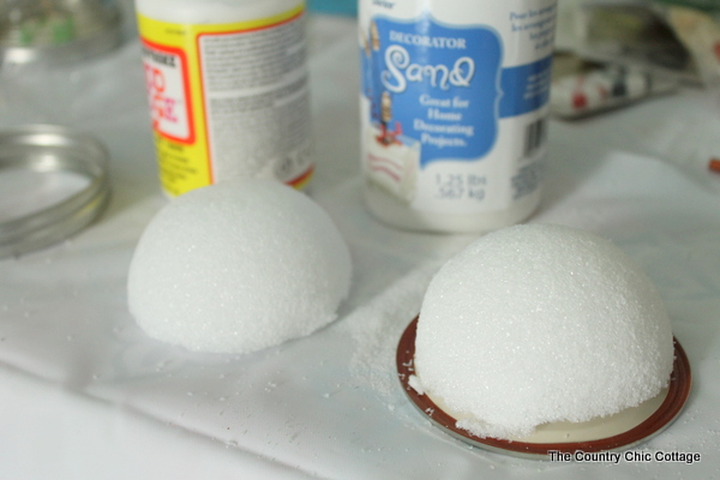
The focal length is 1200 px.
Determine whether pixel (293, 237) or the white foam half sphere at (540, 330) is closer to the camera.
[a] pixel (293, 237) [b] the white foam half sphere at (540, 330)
b
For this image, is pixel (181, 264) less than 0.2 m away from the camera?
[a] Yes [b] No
b
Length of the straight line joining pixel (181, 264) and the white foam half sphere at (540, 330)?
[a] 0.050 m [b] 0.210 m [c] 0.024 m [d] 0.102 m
d
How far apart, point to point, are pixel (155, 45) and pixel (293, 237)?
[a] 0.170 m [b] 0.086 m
b
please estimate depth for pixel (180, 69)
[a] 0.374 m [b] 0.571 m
a
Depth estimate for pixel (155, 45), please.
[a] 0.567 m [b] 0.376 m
b
